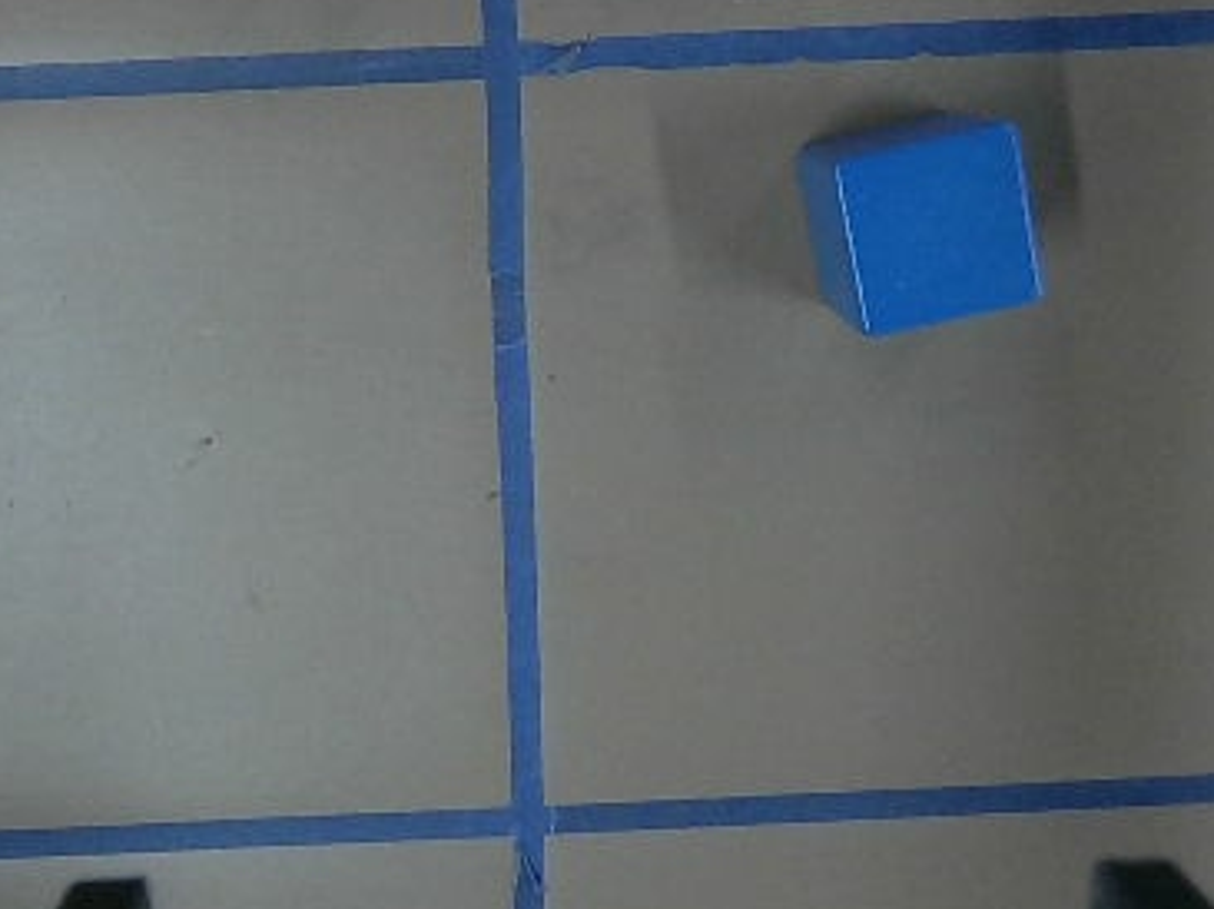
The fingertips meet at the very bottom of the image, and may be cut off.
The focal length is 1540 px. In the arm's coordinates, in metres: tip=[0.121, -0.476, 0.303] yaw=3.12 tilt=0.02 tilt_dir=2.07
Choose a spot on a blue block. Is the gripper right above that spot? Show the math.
Blue block: at (923, 230)
Going straight down, the gripper lands at: (528, 407)
Error right in the image ≈ 0.104 m
Error up in the image ≈ 0.054 m
Image right, in the arm's axes = (cos(yaw), sin(yaw)) = (cos(3.12), sin(3.12)) = (-1.000, 0.022)
Image up, in the arm's axes = (-sin(yaw), cos(yaw)) = (-0.022, -1.000)
Move = error right × image right + error up × image up = 0.104 × (-1.000, 0.022) + 0.054 × (-0.022, -1.000) = (-0.105, -0.052) m
Target = tip + move = (0.121, -0.476) + (-0.105, -0.052) = (0.016, -0.528) m
Length of the move = √((-0.105)² + (-0.052)²) = 0.117 m
Lined up (within 0.02 m)? 0.117 ≥ 0.02, so no
